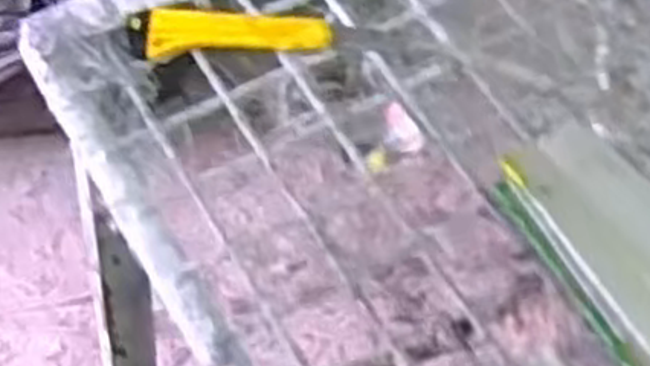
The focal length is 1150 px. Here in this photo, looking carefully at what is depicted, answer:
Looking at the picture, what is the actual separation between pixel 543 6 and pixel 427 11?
8.7 centimetres

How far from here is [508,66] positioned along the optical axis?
811 millimetres

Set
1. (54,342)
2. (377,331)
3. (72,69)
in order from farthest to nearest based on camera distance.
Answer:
(54,342)
(72,69)
(377,331)

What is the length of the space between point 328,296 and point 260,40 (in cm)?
20.5

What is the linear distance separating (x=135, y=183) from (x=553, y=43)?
1.028 ft

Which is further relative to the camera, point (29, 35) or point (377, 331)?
point (29, 35)

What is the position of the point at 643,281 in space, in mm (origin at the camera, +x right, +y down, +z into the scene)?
(178, 55, 645)

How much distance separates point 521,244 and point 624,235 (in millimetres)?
84

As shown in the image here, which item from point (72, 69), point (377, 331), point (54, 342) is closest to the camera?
point (377, 331)

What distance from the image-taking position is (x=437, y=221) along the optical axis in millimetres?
751

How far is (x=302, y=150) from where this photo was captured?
0.785 metres

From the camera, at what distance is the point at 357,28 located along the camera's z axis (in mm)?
844

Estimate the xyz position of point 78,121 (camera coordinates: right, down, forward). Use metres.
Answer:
(-0.173, -0.043, 0.806)

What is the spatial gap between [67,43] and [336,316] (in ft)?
0.946

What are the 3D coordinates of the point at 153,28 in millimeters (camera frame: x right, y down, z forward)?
(-123, -111, 820)

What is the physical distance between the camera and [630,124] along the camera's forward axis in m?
0.795

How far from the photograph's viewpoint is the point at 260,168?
30.51 inches

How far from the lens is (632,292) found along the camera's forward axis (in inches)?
25.23

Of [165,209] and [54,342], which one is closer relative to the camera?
[165,209]

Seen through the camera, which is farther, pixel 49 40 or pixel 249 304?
pixel 49 40

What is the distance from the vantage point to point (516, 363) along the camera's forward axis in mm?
694

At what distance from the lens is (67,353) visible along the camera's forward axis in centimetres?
168.5

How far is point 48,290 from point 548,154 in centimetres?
122.4
